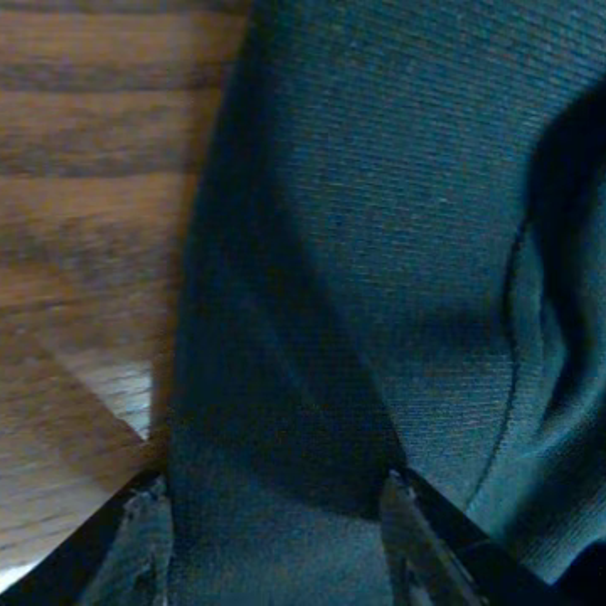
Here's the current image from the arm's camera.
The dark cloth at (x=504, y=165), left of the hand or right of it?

Easy: right.

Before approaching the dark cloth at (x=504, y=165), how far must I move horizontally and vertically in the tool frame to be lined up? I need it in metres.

It's 0.038 meters to the right and 0.053 meters up in the gripper's frame.

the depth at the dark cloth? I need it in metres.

About 0.089 meters.

